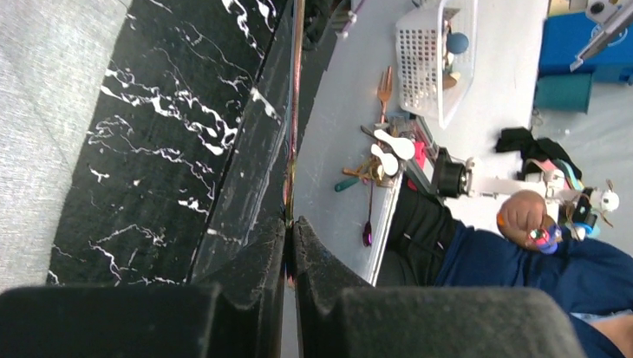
What depth would a depth sensor at the camera report for pixel (583, 147)? Report lengths in metres. Use a full sentence. Answer: In camera coordinates, pixel (583, 147) has a depth of 2.35m.
Please report the distance between the lens and pixel (514, 146). Report lengths in metres. Use a full sentence. Answer: The depth of pixel (514, 146) is 2.21m.
Need depth of pixel (576, 138) from the camera. Report lengths in metres. Use a full sentence. Answer: From the lens, pixel (576, 138) is about 2.38m away.
From the camera, how far is pixel (369, 104)? Report lengths in metres. Use a full sentence. Answer: The photo places pixel (369, 104) at a depth of 0.73m.
